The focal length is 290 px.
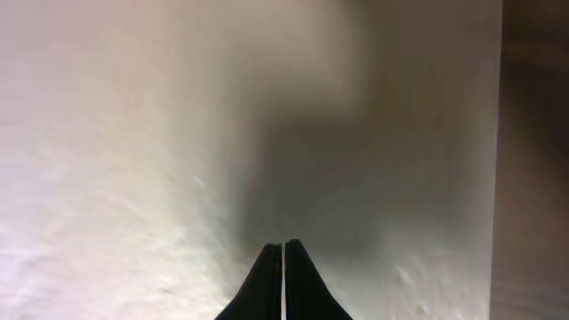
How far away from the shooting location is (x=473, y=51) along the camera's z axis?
0.128 meters

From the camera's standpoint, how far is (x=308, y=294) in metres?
0.060

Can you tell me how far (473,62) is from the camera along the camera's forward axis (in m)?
0.128

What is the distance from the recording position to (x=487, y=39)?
128mm

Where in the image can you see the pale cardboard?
(133, 133)
